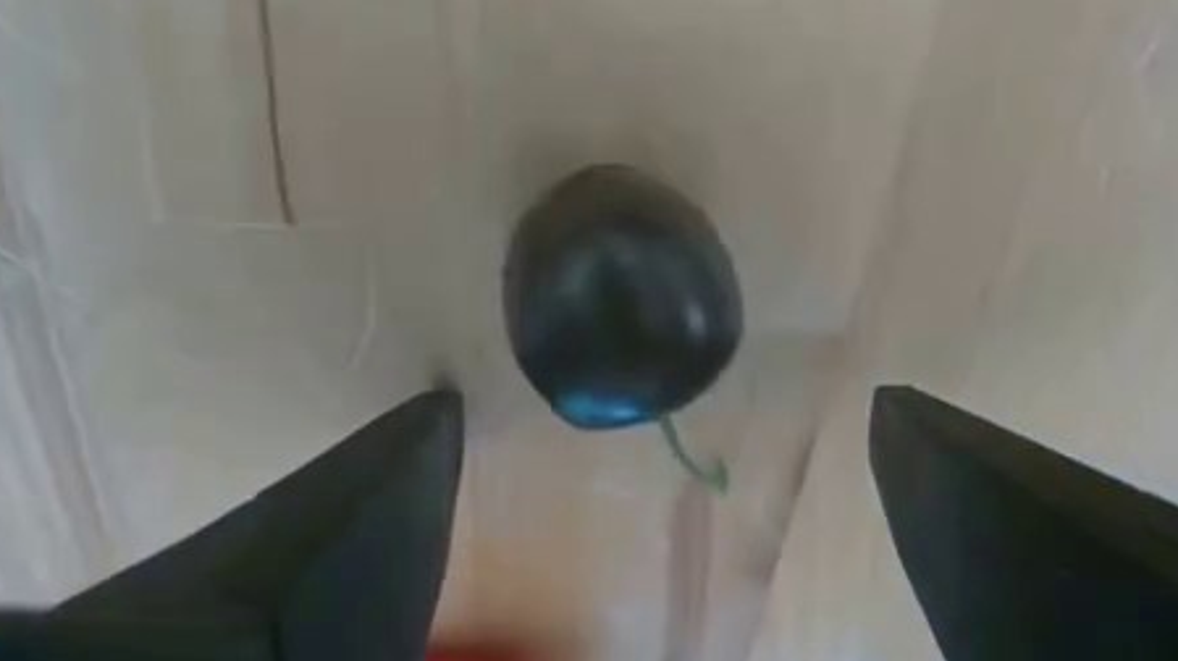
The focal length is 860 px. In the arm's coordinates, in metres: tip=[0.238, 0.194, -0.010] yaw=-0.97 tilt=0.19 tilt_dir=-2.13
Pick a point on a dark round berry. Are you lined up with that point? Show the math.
Dark round berry: at (625, 302)
Where the gripper would land: (665, 417)
Error right in the image ~ -0.008 m
Error up in the image ~ 0.026 m
Image right, in the arm's axes = (cos(yaw), sin(yaw)) = (cos(-0.97), sin(-0.97)) = (0.565, -0.825)
Image up, in the arm's axes = (-sin(yaw), cos(yaw)) = (0.825, 0.565)
Move = error right * image right + error up * image up = -0.008 * (0.565, -0.825) + 0.026 * (0.825, 0.565) = (0.017, 0.021) m
New position = tip + move = (0.238, 0.194) + (0.017, 0.021) = (0.255, 0.215) m
Distance to move = sqrt(0.017**2 + 0.021**2) = 0.027 m
Lined up (within 0.02 m)? 0.027 >= 0.02, so no
